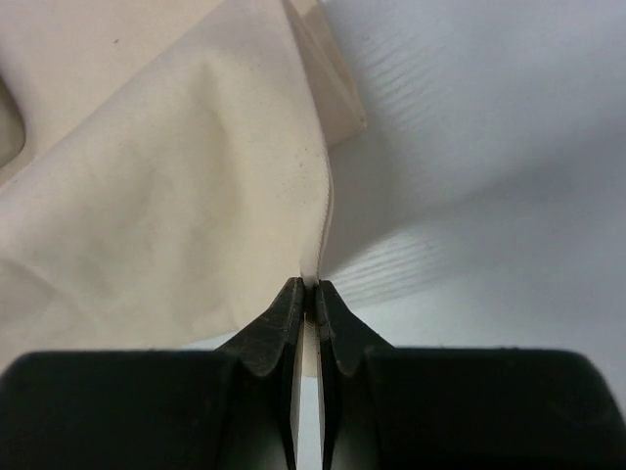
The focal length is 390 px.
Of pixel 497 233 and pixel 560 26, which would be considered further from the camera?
pixel 497 233

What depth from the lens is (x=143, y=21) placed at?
0.22m

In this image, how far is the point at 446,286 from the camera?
206 mm

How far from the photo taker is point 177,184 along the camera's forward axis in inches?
8.06

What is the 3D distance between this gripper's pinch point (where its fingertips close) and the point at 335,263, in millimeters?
73

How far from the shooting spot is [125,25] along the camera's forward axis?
220mm

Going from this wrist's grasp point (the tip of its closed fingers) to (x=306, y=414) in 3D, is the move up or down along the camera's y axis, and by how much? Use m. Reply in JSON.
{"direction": "down", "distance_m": 0.103}

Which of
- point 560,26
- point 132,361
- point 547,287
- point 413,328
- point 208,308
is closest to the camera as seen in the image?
point 132,361

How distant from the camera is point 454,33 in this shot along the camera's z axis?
0.563ft

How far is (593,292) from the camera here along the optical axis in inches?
7.24

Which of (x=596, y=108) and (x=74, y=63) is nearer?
(x=596, y=108)

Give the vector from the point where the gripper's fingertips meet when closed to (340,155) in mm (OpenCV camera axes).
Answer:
(19, -60, 52)

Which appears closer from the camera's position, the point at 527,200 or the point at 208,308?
the point at 527,200

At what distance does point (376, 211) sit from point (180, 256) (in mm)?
117

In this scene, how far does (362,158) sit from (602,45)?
109 millimetres

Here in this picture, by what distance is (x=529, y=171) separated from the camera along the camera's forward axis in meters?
0.18

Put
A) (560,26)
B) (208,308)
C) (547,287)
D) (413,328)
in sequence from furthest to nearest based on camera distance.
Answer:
(208,308) > (413,328) > (547,287) > (560,26)

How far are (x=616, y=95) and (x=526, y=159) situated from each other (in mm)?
41

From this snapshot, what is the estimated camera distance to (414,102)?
0.606 ft

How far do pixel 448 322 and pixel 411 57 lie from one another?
0.454 ft

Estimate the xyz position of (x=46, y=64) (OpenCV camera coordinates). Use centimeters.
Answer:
(-17.0, -10.9, 24.5)

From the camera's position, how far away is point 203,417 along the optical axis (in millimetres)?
33

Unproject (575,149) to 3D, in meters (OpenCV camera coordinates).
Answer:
(0.118, -0.038, 0.169)

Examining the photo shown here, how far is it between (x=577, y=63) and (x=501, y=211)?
0.07m

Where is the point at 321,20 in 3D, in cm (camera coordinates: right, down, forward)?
(0.5, -10.2, 18.2)

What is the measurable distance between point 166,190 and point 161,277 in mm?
61

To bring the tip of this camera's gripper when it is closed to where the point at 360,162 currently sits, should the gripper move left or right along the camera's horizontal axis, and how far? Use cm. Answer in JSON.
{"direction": "right", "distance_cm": 2.9}
